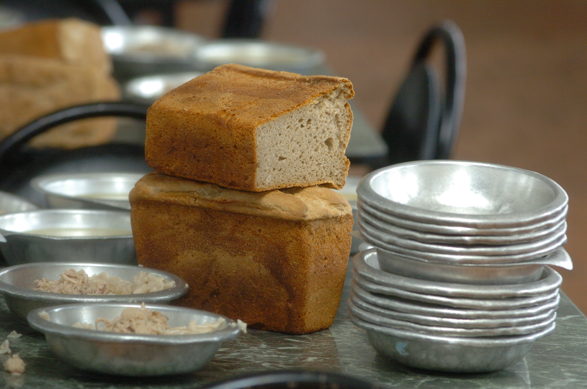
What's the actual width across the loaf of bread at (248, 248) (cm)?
Probably around 10.7 centimetres.
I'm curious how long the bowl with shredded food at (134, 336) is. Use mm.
close to 151 millimetres
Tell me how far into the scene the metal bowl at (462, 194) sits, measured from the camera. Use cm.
Looks like 89.2 centimetres.
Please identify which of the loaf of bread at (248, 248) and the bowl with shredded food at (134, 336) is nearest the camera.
That would be the bowl with shredded food.
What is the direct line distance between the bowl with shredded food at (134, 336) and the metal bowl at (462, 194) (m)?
The distance is about 0.292 metres.
